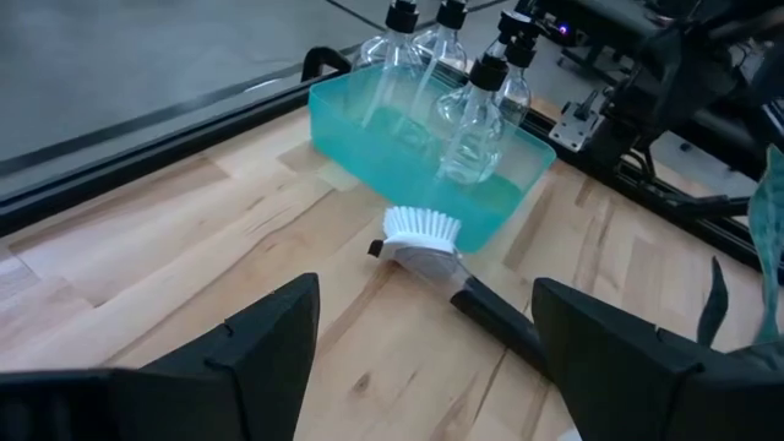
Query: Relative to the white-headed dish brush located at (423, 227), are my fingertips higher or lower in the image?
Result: lower
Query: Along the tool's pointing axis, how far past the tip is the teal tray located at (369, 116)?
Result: 36.2 cm
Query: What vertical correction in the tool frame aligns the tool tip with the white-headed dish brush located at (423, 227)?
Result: down: 7.7 cm
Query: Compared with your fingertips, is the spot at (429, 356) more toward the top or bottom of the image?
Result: bottom
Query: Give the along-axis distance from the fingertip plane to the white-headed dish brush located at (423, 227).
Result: 25.8 cm
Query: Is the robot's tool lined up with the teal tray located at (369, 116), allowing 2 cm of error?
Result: no
